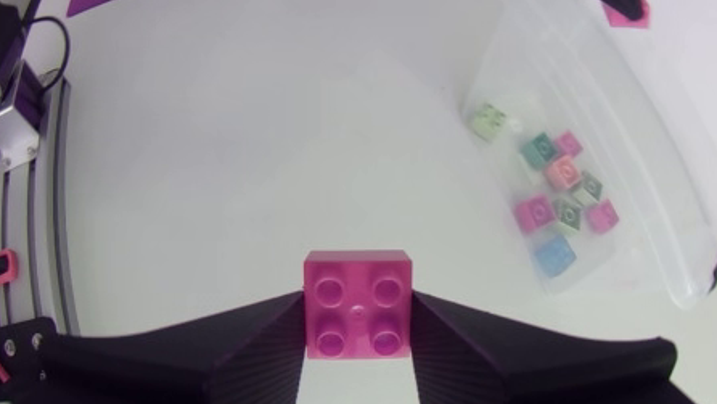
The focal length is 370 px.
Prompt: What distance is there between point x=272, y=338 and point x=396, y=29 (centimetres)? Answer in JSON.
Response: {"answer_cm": 44.0}

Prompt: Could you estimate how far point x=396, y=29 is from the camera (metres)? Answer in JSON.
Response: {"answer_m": 0.428}

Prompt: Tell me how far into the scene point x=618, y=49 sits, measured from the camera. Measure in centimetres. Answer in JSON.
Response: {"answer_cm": 53.4}

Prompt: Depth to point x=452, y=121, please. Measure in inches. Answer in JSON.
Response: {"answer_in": 15.2}

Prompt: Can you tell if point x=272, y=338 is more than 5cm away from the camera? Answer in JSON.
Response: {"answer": true}

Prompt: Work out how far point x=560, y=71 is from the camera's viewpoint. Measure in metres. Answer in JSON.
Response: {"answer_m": 0.213}

